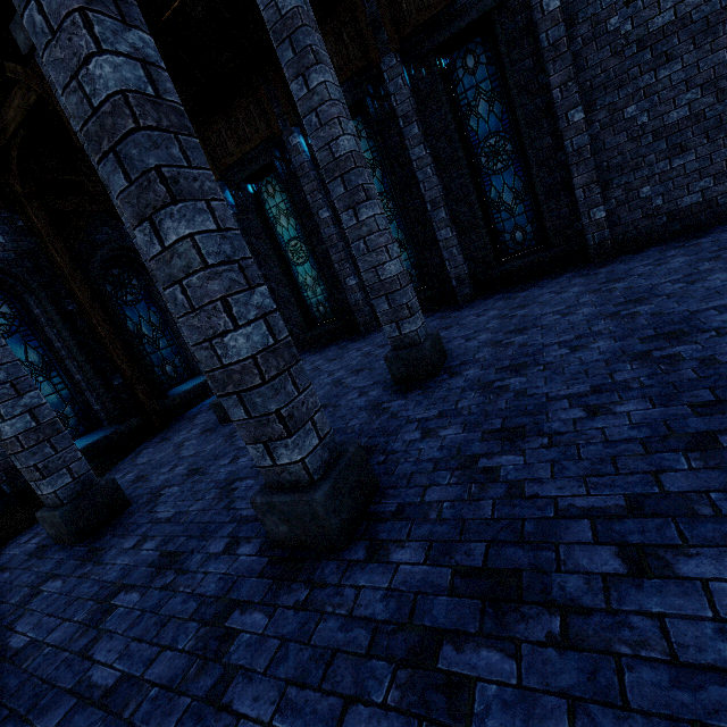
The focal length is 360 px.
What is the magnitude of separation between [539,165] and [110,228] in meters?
10.6

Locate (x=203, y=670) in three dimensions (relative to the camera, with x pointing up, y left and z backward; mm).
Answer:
(-1814, 942, -2146)

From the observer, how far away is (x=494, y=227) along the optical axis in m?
8.92

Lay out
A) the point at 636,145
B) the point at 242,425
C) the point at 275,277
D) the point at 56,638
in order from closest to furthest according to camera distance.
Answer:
the point at 242,425 < the point at 56,638 < the point at 636,145 < the point at 275,277

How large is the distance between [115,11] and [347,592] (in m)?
3.69

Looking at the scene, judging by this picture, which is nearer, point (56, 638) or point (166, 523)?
point (56, 638)

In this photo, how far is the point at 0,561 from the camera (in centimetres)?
505

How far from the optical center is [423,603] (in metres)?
2.01

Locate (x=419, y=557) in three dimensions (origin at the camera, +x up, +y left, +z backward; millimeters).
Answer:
(-1232, -358, -2312)

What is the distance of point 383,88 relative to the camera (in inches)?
335

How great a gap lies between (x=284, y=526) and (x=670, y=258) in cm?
737

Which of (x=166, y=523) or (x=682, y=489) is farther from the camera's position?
(x=166, y=523)

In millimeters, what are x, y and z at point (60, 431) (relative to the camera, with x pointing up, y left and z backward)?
(-867, 3884, -4664)

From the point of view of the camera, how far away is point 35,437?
4.43 meters

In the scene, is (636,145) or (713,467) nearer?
(713,467)

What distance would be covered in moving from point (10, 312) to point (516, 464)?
1017 centimetres

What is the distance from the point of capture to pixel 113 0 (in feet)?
6.82

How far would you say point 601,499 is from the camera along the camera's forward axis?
219 cm

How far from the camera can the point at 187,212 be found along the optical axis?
87.0 inches

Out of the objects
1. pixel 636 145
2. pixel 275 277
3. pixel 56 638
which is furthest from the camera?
pixel 275 277

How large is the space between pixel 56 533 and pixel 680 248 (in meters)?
10.6

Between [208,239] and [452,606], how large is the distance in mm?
2548

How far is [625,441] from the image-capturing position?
256cm
